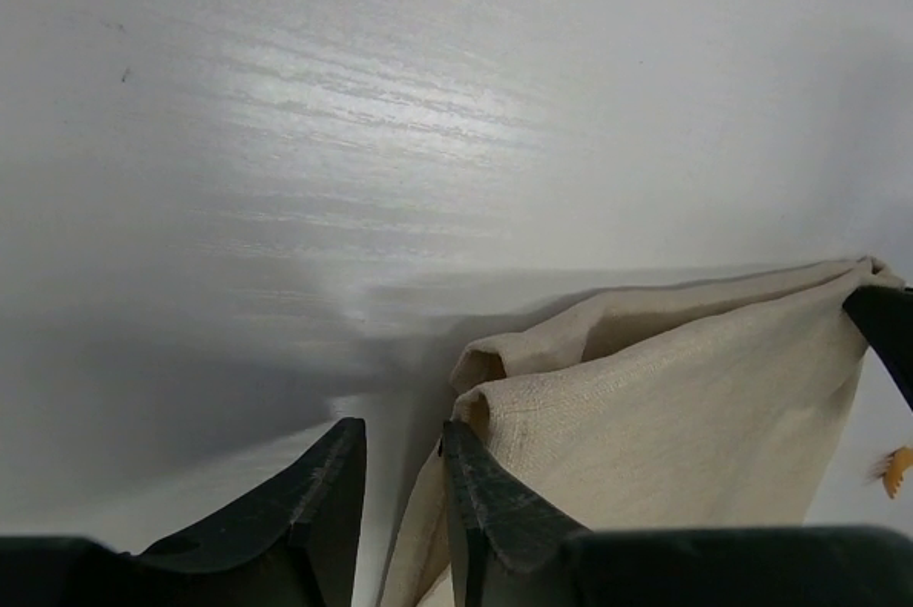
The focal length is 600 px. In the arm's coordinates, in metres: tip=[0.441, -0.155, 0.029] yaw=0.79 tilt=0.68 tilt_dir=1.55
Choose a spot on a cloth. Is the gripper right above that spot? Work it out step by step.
Cloth: pixel (689, 405)
Where the gripper would land: (376, 404)
Error right in the image ~ 0.126 m
Error up in the image ~ -0.033 m
Image right, in the arm's axes = (cos(yaw), sin(yaw)) = (cos(0.79), sin(0.79)) = (0.704, 0.710)
Image up, in the arm's axes = (-sin(yaw), cos(yaw)) = (-0.710, 0.704)
Move = error right * image right + error up * image up = 0.126 * (0.704, 0.710) + (-0.033) * (-0.710, 0.704) = (0.112, 0.066) m
Target = tip + move = (0.441, -0.155) + (0.112, 0.066) = (0.553, -0.089) m
Distance to move = sqrt(0.112**2 + 0.066**2) = 0.130 m
Lined up (within 0.02 m)? 0.130 >= 0.02, so no
